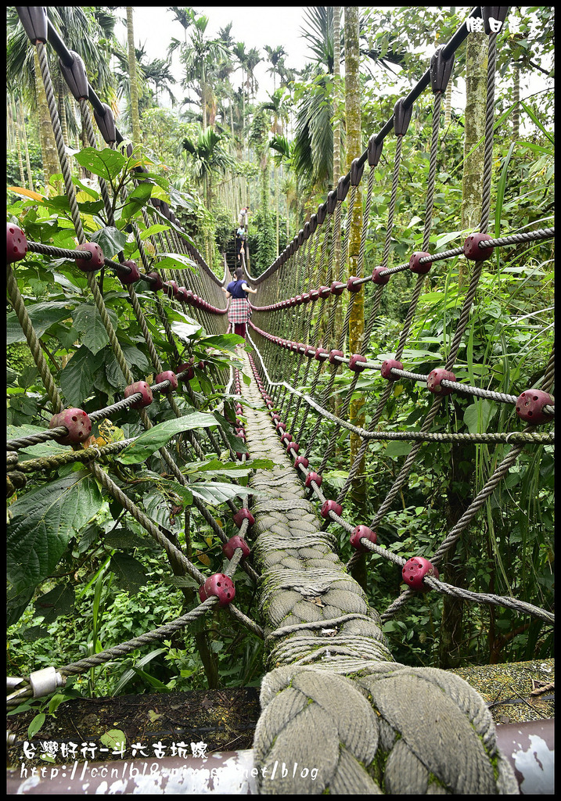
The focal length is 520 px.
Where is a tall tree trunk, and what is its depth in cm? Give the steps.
Location: (468, 220)
Opposite edges: (449, 667), (477, 33)
Size in the image = √((477 - 449)² + (667 - 33)²) = 635 px
Real size ≈ 358.2 cm
Distance = focal length × real size / size in the image = 520 × 358.2 / 635 = 293.3 cm
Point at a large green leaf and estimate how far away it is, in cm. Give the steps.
Location: (48, 526)
Opposite edges: (9, 579), (85, 472)
Size in the image = √((85 - 9)² + (579 - 472)²) = 131 px
Real size ≈ 30.2 cm
Distance = focal length × real size / size in the image = 520 × 30.2 / 131 = 119.9 cm
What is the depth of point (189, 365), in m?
2.173
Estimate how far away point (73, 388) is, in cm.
157.7
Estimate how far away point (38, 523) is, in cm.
120.6
